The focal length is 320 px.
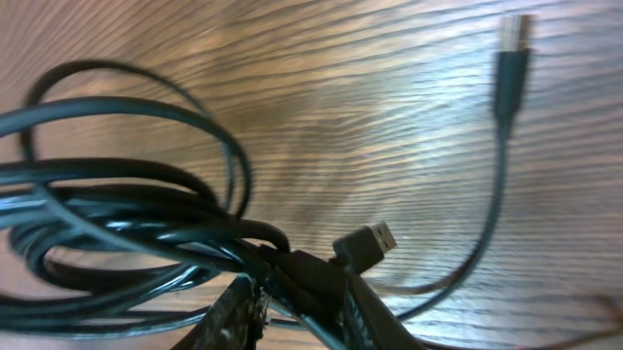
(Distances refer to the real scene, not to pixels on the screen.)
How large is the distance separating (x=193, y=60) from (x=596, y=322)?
0.27 m

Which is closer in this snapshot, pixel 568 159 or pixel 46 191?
pixel 46 191

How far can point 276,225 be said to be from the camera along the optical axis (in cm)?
21.3

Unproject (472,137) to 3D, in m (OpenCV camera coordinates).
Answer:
(0.077, -0.017, 0.148)

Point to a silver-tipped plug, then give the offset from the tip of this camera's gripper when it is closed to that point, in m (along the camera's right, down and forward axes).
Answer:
(514, 36), offset (0.088, -0.094, 0.039)

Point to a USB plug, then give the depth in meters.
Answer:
[371,241], 0.141 meters

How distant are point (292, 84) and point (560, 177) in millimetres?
141

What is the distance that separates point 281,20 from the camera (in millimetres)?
185

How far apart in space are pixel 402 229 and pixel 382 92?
74 millimetres

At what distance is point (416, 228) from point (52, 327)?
0.17 meters

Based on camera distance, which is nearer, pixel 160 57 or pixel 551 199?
pixel 551 199

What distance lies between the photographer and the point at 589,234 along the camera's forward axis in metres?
0.13

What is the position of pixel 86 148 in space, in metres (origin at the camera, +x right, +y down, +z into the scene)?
(-0.222, -0.025, 0.312)

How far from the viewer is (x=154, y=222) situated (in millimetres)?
103

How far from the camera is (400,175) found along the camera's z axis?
16.7cm

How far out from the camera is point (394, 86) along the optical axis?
0.527ft

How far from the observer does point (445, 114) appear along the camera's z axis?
152 millimetres

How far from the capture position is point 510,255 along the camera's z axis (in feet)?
0.49

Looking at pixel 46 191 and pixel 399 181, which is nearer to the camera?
pixel 46 191
